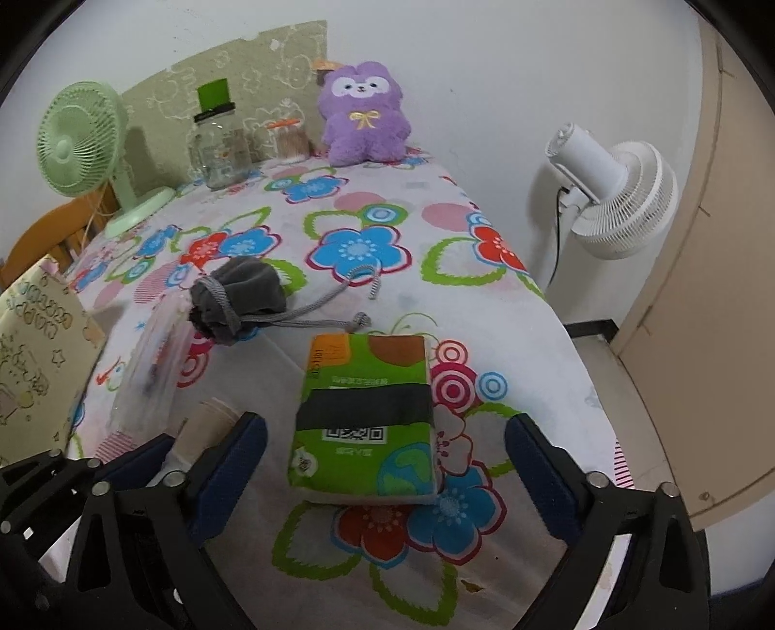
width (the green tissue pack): 5.1 centimeters
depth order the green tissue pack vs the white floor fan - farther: the white floor fan
